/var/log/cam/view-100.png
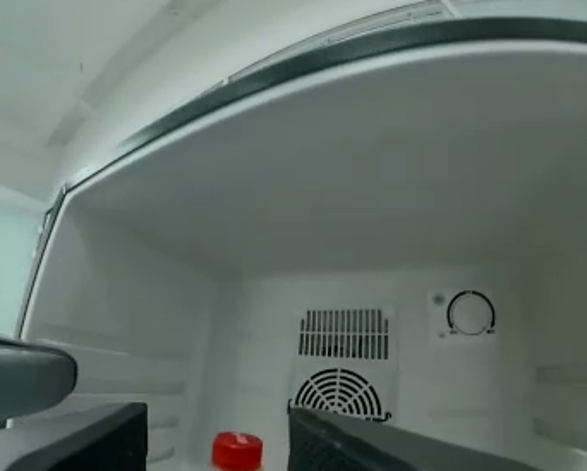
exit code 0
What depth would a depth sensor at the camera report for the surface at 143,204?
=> 0.6 ft
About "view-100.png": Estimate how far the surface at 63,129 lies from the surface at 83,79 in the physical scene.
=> 3.2 ft
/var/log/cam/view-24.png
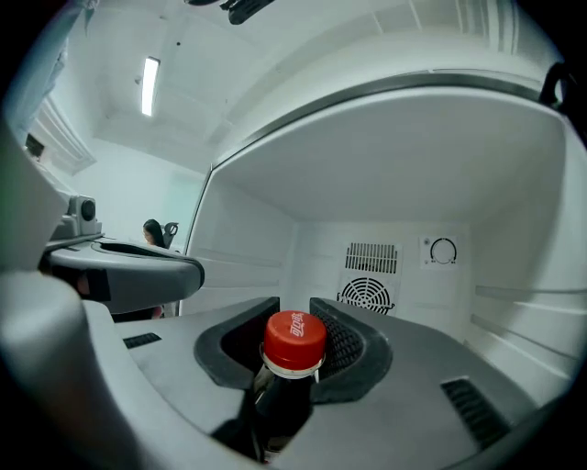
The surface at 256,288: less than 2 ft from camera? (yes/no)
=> yes
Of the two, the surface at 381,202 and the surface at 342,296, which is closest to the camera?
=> the surface at 381,202
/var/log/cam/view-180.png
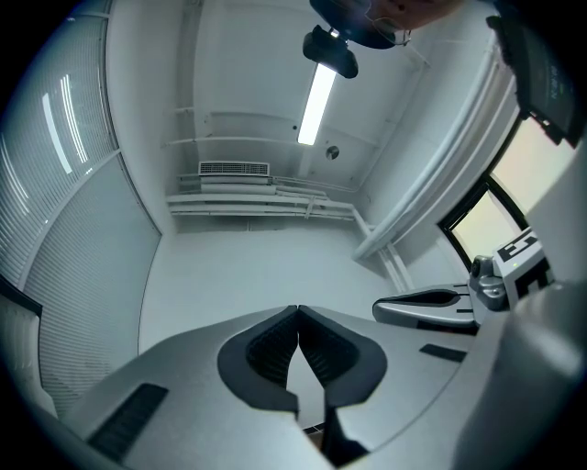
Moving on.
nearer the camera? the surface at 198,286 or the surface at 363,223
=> the surface at 198,286
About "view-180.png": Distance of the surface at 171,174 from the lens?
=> 4.7 ft
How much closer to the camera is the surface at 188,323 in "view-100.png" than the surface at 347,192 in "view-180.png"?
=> 7.3 ft
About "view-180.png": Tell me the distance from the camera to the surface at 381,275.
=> 6.9 ft
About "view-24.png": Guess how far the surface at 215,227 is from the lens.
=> 0.6 ft
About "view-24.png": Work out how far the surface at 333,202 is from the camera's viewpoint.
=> 0.6 ft
